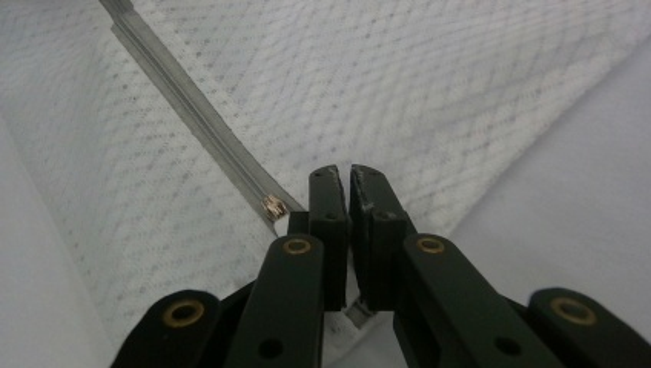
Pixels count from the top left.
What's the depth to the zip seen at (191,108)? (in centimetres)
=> 13.8 centimetres.
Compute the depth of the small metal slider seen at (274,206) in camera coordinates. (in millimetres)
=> 107 millimetres.
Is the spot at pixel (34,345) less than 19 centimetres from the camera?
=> Yes.
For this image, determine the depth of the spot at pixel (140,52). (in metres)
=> 0.162 metres.
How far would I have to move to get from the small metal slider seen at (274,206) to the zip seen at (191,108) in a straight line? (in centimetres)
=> 6.3 centimetres.
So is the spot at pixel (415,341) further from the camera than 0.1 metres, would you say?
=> No.
